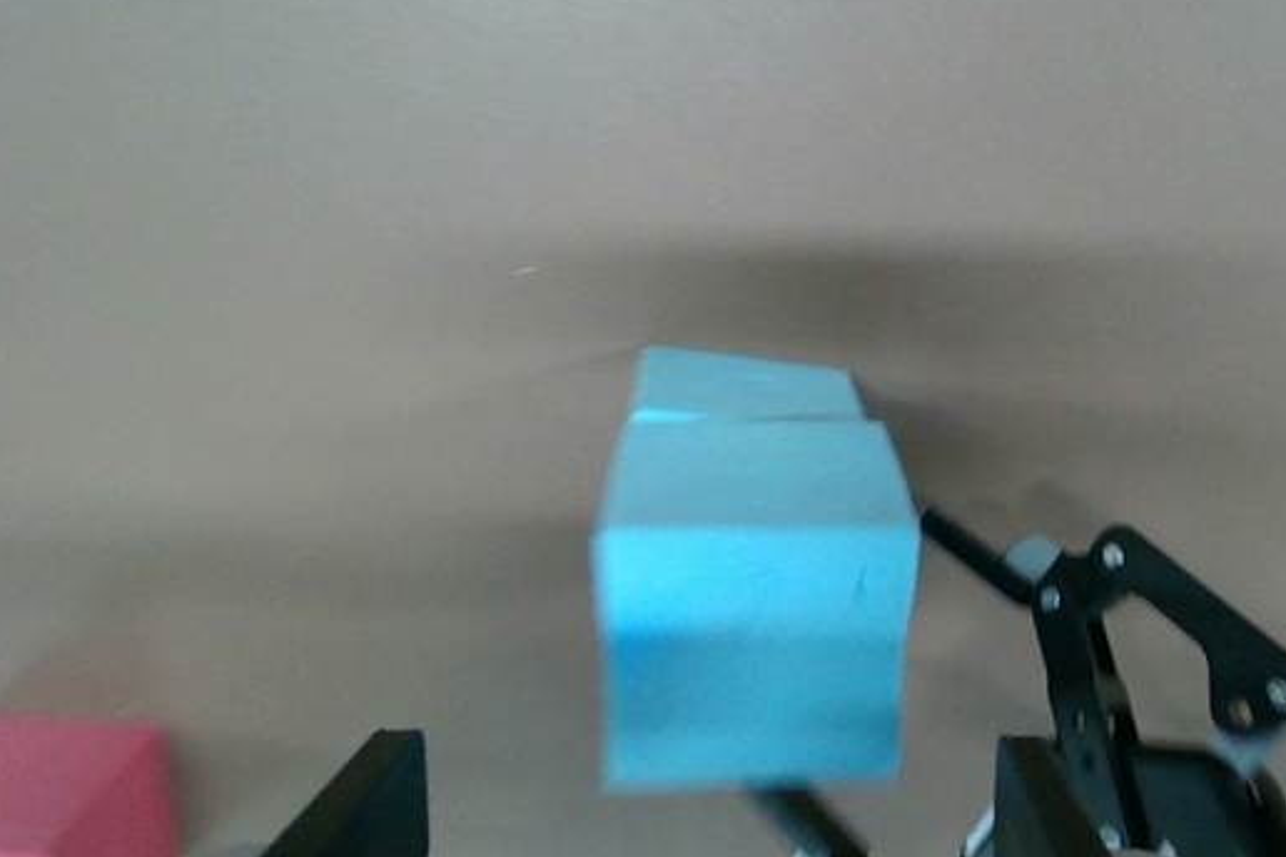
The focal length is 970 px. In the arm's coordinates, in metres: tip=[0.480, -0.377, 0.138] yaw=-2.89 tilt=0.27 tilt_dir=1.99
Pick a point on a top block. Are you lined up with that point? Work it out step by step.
Top block: pixel (756, 634)
Spot straight below the gripper: (715, 666)
Gap right in the picture ≈ 0.008 m
Gap up in the picture ≈ 0.007 m
Picture right, in the arm's axes = (cos(yaw), sin(yaw)) = (cos(-2.89), sin(-2.89)) = (-0.969, -0.249)
Picture up, in the arm's axes = (-sin(yaw), cos(yaw)) = (0.249, -0.969)
Move = gap right * picture right + gap up * picture up = 0.008 * (-0.969, -0.249) + 0.007 * (0.249, -0.969) = (-0.006, -0.009) m
New position = tip + move = (0.480, -0.377) + (-0.006, -0.009) = (0.474, -0.386) m
Distance to move = sqrt((-0.006)^2 + (-0.009)^2) = 0.011 m
Lined up (within 0.02 m)? 0.011 < 0.02, so yes
